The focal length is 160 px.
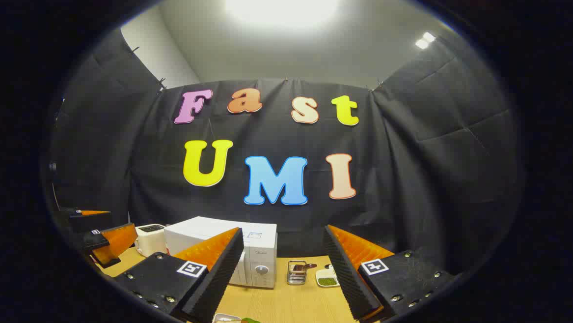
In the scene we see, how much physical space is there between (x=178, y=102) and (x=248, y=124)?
0.64 m

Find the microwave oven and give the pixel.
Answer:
(257, 255)

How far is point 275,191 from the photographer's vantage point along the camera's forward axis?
83.2cm

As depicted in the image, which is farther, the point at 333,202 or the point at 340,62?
the point at 340,62

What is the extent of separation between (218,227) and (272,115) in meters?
0.79

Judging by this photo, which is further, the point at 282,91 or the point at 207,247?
the point at 282,91

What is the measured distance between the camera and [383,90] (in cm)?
91.7

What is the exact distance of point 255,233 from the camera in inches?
21.23

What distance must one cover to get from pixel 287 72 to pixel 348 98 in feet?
5.15

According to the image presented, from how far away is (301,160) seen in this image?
2.935 ft

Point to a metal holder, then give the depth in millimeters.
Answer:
(297, 272), 445 millimeters

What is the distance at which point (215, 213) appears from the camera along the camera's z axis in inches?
30.16

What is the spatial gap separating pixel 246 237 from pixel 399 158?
3.094 ft

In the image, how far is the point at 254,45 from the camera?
159.1 cm

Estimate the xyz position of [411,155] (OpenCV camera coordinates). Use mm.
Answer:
(727, -41, 703)

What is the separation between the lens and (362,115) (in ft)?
3.33

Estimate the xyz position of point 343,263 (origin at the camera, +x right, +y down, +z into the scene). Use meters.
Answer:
(0.041, 0.081, 0.084)

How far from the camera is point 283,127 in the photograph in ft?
3.10

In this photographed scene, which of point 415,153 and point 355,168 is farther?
point 355,168
